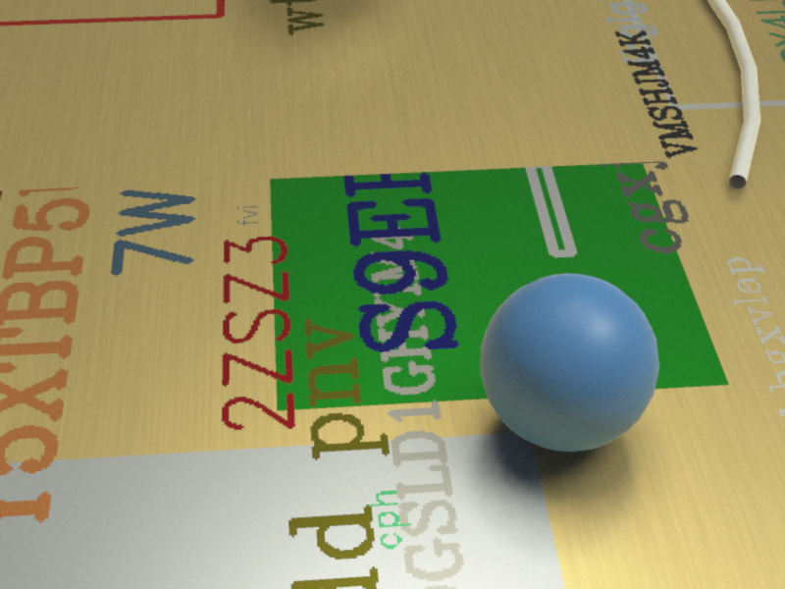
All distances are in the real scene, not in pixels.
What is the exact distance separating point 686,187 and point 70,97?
0.20 m

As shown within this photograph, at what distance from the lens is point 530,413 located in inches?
11.74

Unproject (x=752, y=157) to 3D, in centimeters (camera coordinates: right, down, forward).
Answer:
(11.3, -4.3, 40.7)

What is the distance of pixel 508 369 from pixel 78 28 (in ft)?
0.81

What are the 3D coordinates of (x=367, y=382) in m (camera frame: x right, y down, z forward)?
(-0.007, 0.023, 0.337)

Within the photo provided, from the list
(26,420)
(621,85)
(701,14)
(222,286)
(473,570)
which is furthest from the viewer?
(701,14)

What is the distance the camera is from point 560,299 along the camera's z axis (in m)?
0.30

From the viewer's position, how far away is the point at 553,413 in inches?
11.63

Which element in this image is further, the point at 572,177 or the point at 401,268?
the point at 572,177

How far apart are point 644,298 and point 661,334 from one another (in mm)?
14

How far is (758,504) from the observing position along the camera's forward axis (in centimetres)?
30.8

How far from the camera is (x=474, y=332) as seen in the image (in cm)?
35.1

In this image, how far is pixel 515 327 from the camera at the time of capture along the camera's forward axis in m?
0.30

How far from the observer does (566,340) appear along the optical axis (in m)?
0.29

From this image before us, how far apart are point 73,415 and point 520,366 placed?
0.378 ft

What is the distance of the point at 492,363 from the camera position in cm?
30.4

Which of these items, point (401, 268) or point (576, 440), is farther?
point (401, 268)

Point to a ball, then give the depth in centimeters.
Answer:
(569, 362), 29.1 centimeters
